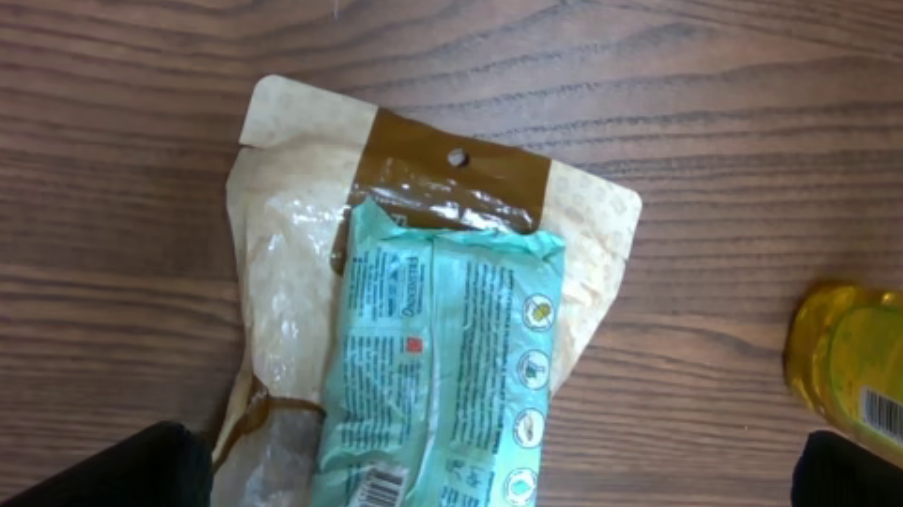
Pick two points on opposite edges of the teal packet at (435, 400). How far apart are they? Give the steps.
Real size ≈ 7.3 cm
Endpoints: (326, 388), (544, 413)
Size in pixels = √((544 − 326)² + (413 − 388)²) = 219 px
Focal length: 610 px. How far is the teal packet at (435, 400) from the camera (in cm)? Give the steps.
Distance from the camera = focal length × real size / size in pixels = 610 × 7.3 / 219 = 20.3 cm
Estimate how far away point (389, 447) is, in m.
0.201
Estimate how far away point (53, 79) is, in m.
0.208
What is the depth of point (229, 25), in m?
0.215
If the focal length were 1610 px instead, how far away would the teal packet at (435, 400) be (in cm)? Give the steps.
Distance from the camera = focal length × real size / size in pixels = 1610 × 7.3 / 219 = 53.7 cm
